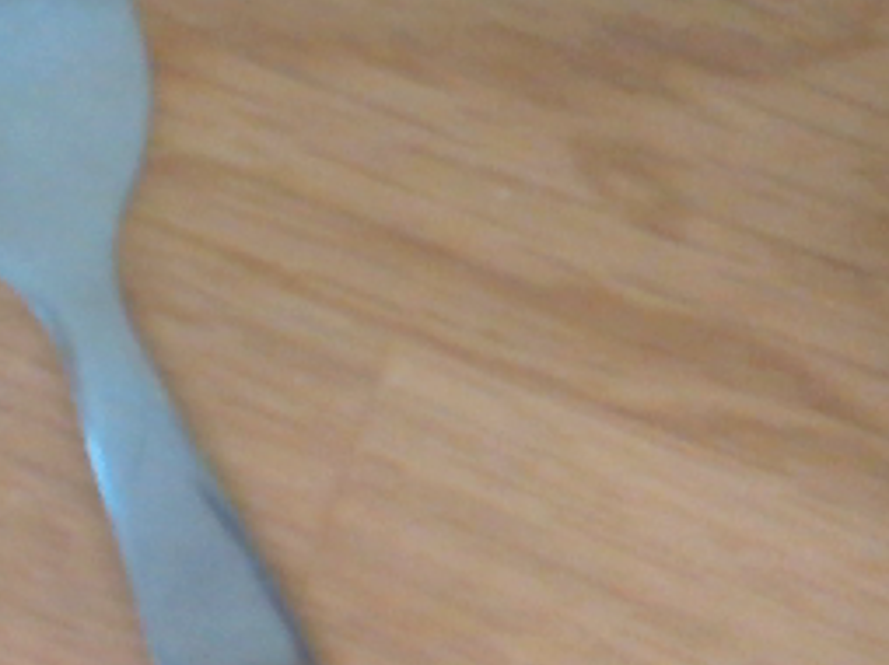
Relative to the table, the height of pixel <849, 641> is 0.000 m.
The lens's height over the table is 0.162 m.
